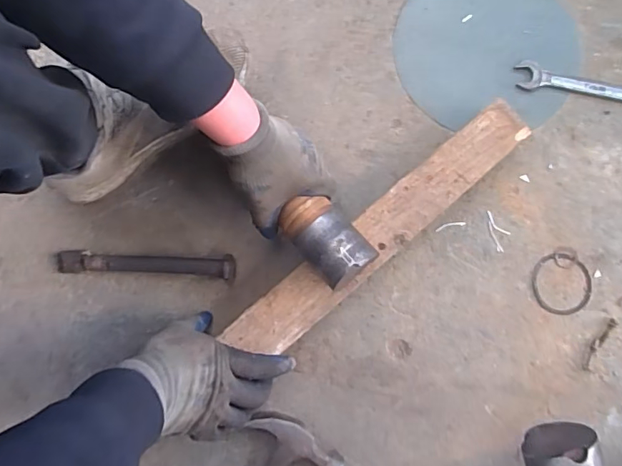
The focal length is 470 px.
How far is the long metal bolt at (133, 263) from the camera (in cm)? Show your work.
Endpoints: (55, 263), (236, 268)
Actual span ≈ 22.4 cm
Span in the image = √((236 − 55)² + (268 − 263)²) = 181 px
Distance from the camera = focal length × actual span ÷ span in the image = 470 × 22.4 ÷ 181 = 58.2 cm
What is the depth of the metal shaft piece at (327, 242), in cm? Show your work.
Endpoints: (288, 202), (359, 274)
Actual span ≈ 11.1 cm
Span in the image = √((359 − 288)² + (274 − 202)²) = 101 px
Distance from the camera = focal length × actual span ÷ span in the image = 470 × 11.1 ÷ 101 = 51.7 cm
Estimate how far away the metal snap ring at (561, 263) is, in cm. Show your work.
Endpoints: (561, 248), (561, 317)
Actual span ≈ 8.7 cm
Span in the image = 317 − 248 = 69 px
Distance from the camera = focal length × actual span ÷ span in the image = 470 × 8.7 ÷ 69 = 59.3 cm
